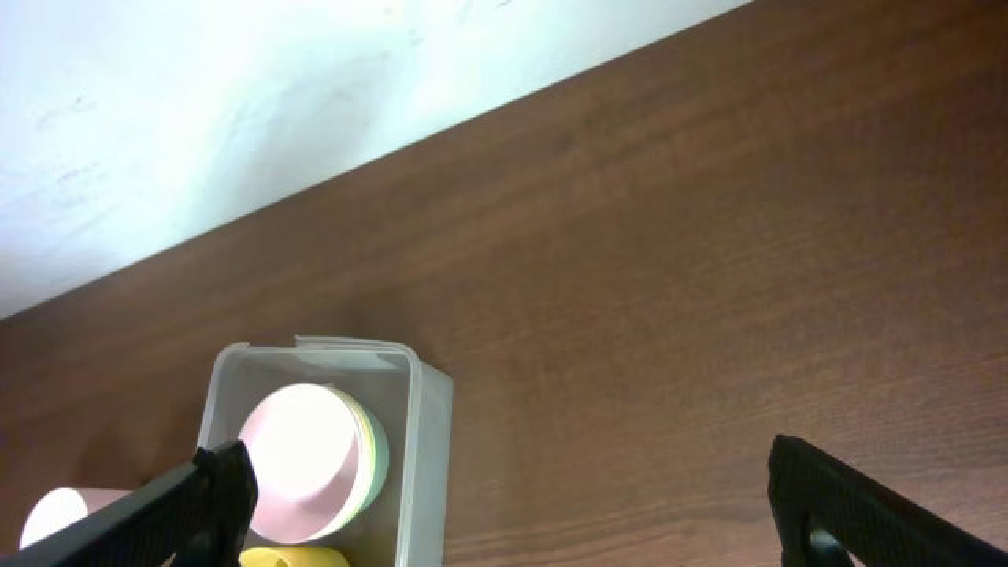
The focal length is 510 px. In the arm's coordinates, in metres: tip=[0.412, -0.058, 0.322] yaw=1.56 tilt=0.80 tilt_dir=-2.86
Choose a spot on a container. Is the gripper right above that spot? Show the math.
Container: pixel (415, 403)
Going straight down, the gripper lands at: (624, 461)
Error right in the picture ~ -0.141 m
Error up in the picture ~ 0.039 m
Picture right, in the arm's axes = (cos(yaw), sin(yaw)) = (cos(1.56), sin(1.56)) = (0.011, 1.000)
Picture up, in the arm's axes = (-sin(yaw), cos(yaw)) = (-1.000, 0.011)
Move = error right * picture right + error up * picture up = -0.141 * (0.011, 1.000) + 0.039 * (-1.000, 0.011) = (-0.041, -0.141) m
Goal = tip + move = (0.412, -0.058) + (-0.041, -0.141) = (0.371, -0.199) m
Distance to move = sqrt((-0.041)**2 + (-0.141)**2) = 0.147 m
Lined up (within 0.02 m)? 0.147 >= 0.02, so no
